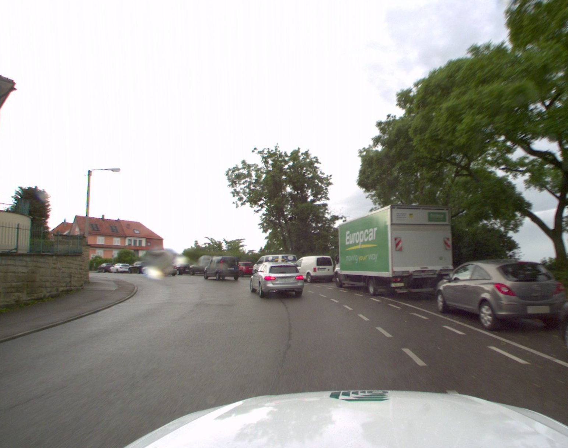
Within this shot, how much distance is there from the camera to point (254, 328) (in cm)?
835

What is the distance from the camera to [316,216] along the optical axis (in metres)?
31.7

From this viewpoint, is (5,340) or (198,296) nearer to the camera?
(5,340)

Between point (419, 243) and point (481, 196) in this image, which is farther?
point (481, 196)

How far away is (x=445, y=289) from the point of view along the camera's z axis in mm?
8988

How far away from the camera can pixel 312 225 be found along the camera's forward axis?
110 feet

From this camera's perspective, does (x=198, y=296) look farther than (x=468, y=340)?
Yes

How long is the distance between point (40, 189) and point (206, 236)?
1958cm

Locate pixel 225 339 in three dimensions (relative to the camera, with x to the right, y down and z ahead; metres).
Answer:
(-1.10, 2.32, 7.42)

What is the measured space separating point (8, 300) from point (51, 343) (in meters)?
6.12

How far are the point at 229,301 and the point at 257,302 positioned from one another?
1203 mm

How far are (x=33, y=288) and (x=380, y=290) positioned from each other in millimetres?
12726

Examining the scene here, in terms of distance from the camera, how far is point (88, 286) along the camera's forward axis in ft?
73.6

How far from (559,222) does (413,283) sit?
706 centimetres

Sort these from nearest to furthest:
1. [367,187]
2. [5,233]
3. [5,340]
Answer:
[5,340] → [367,187] → [5,233]

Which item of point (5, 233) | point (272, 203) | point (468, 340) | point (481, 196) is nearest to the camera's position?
point (468, 340)

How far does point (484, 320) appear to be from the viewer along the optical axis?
6.89 metres

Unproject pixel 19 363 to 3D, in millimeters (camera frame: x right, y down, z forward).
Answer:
(-4267, 2329, 6773)

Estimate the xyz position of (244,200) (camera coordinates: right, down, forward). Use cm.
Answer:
(-366, -233, 3986)

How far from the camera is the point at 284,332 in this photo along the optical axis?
765 centimetres

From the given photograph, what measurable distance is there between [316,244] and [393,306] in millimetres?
23378

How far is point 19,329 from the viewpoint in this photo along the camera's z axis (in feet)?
33.3

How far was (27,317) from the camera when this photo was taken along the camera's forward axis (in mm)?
11696
